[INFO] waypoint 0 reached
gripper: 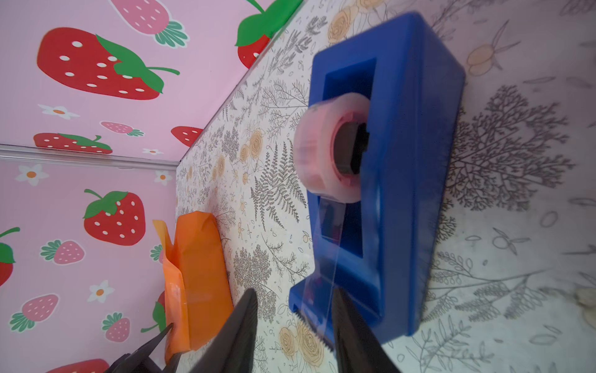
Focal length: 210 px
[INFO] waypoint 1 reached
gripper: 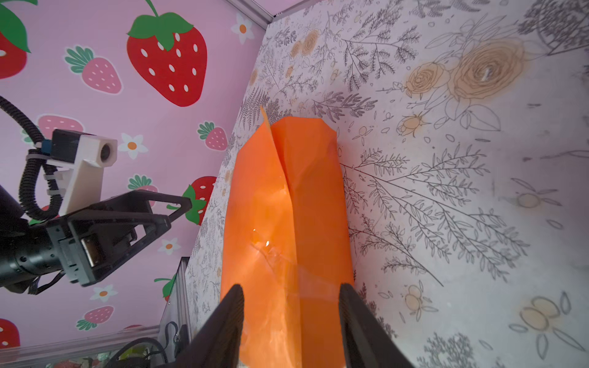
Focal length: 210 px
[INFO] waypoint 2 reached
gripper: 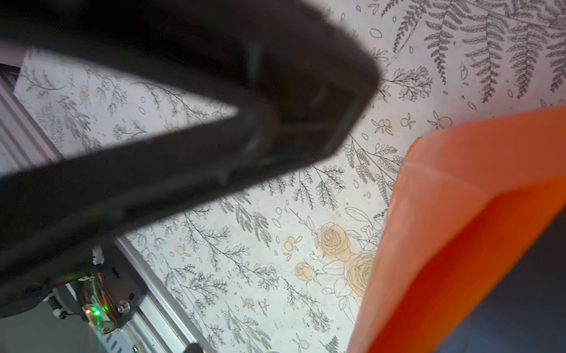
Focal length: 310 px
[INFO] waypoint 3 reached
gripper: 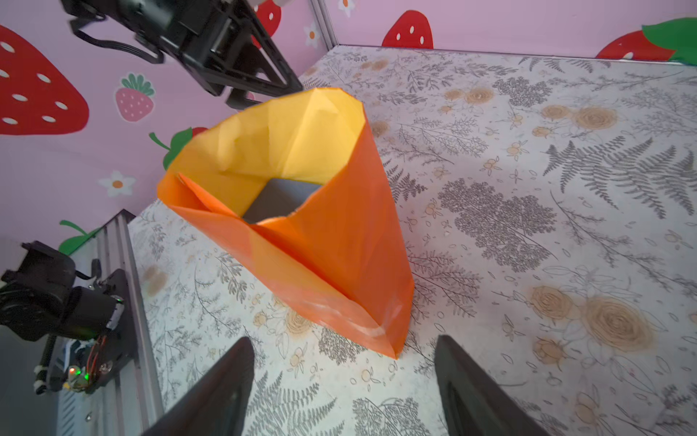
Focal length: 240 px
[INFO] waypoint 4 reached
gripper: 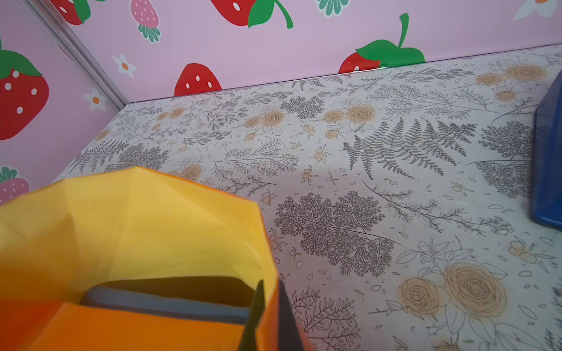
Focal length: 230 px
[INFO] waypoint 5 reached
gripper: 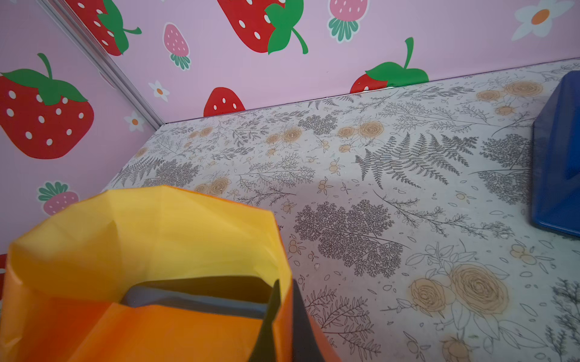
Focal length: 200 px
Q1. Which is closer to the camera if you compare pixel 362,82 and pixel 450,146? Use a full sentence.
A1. Between pixel 450,146 and pixel 362,82, the nearer to the camera turns out to be pixel 450,146.

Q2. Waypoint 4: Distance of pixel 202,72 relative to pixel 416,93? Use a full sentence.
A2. The distance of pixel 416,93 from pixel 202,72 is about 46.7 cm.

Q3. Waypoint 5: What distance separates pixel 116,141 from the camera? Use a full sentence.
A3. The distance from the camera to pixel 116,141 is 61.4 cm.

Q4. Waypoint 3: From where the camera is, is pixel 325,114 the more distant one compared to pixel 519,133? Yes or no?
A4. No.

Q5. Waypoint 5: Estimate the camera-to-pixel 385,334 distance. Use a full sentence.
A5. Pixel 385,334 lies at roughly 18.3 cm from the camera.

